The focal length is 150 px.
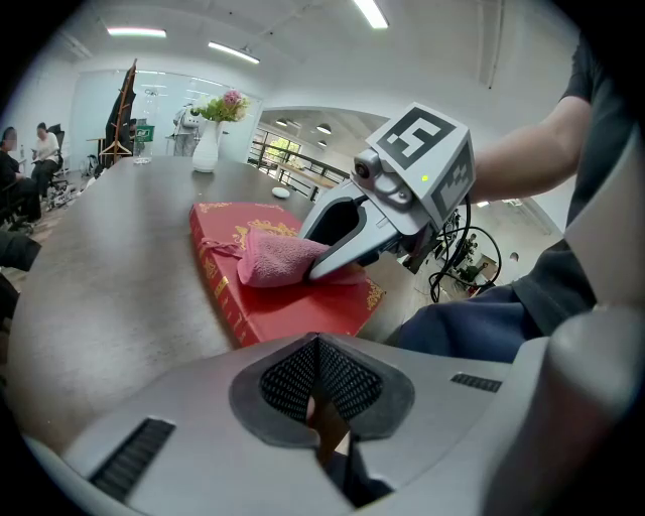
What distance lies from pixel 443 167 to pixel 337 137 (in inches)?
239.37

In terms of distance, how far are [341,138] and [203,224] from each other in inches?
238.62

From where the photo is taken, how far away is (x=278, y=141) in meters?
4.408

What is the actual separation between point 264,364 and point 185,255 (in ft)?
0.628

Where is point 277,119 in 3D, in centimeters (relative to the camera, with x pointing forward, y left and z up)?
(389.1, 132.9, 455.8)

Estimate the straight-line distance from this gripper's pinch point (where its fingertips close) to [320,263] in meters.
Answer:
0.058

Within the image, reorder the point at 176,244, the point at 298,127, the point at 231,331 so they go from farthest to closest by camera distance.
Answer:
the point at 298,127 > the point at 176,244 > the point at 231,331

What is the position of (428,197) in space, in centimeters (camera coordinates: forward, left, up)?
(8.5, -7.5, 4.1)

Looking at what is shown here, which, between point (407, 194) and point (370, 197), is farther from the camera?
point (370, 197)

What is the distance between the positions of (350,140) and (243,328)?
240.22 inches

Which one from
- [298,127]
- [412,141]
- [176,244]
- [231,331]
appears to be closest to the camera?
[412,141]

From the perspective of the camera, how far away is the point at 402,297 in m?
0.303

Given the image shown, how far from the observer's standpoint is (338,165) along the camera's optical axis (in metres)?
5.007

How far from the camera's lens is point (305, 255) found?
141mm

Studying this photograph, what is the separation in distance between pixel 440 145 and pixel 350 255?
0.111m

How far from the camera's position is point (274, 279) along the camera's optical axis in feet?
0.397

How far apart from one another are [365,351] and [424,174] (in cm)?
11.8

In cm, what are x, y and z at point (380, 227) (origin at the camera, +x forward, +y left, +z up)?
(12.5, -5.4, 2.6)

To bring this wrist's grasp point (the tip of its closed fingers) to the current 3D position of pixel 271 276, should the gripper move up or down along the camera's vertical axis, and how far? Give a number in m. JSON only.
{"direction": "up", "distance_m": 0.038}

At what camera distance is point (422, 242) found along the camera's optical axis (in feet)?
0.425

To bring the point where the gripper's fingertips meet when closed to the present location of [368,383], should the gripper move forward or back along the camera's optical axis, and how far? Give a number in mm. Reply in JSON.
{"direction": "back", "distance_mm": 49}

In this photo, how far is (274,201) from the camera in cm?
47.1

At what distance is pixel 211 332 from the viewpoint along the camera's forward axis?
0.115 metres

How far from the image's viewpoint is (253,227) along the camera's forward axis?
20.8cm

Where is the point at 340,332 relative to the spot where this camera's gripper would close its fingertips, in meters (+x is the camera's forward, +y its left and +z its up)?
(0.019, -0.012, -0.015)

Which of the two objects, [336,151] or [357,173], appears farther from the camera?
[336,151]

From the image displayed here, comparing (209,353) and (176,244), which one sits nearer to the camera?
(209,353)
